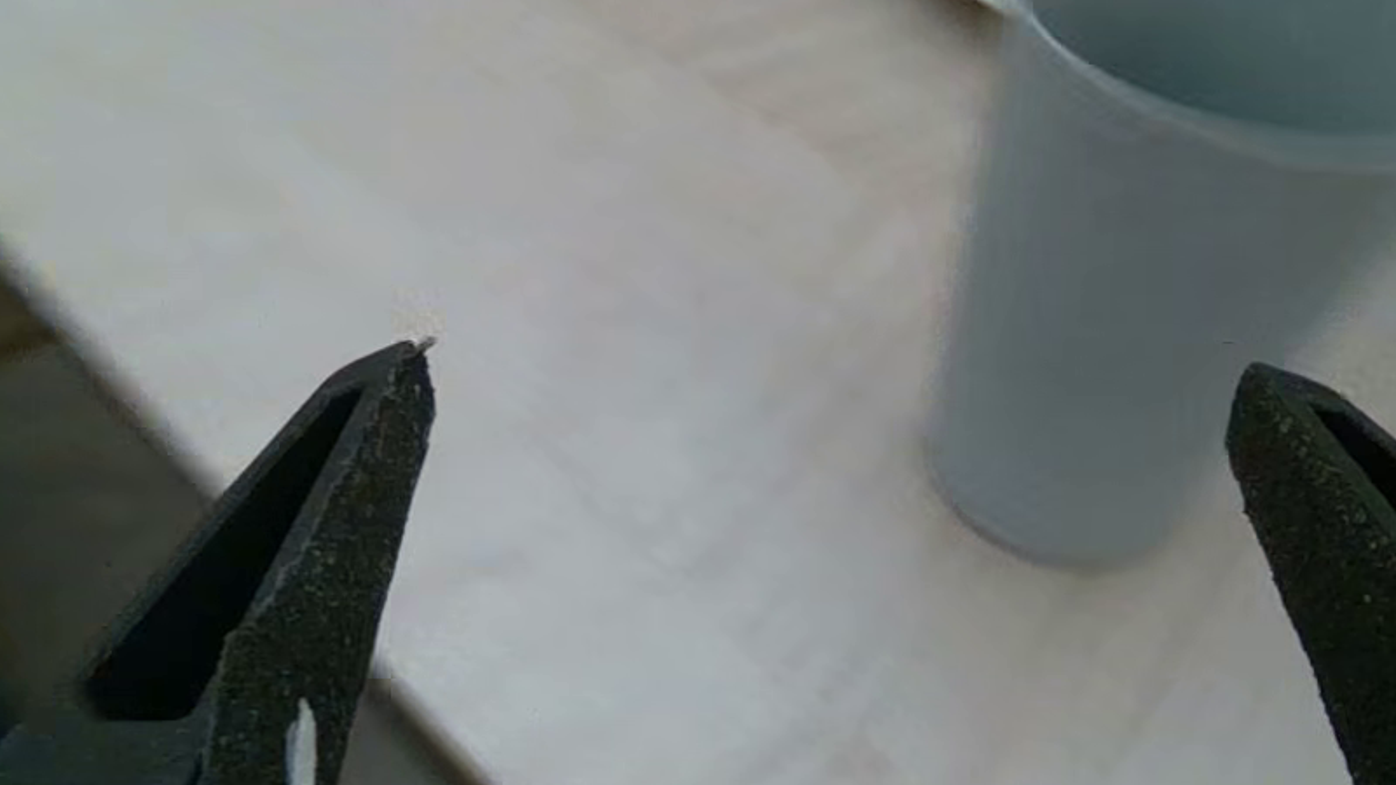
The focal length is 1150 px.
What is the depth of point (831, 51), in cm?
39.8
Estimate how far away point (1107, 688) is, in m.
0.225
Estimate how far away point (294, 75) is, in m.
0.367
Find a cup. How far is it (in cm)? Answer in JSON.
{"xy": [1257, 93], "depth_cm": 21.8}
